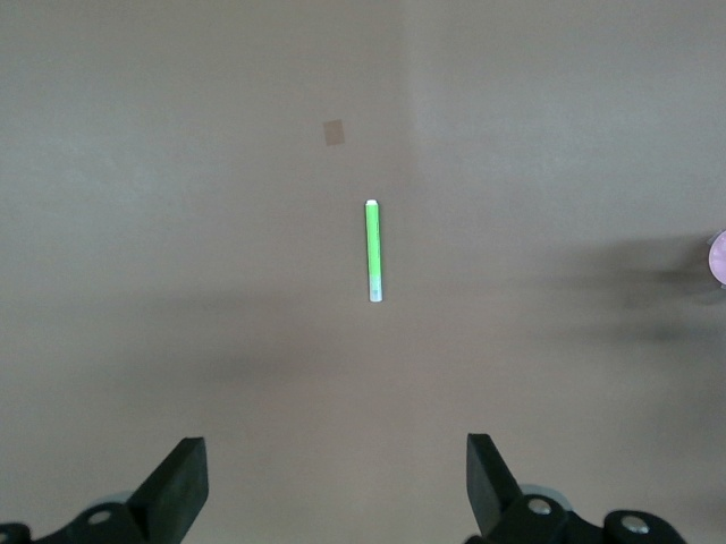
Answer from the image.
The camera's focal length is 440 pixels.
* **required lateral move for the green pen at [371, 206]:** right
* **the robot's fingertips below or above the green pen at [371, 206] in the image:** below
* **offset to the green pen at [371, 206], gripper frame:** right by 0.016 m, up by 0.117 m, forward by 0.415 m
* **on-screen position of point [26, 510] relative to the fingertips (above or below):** below
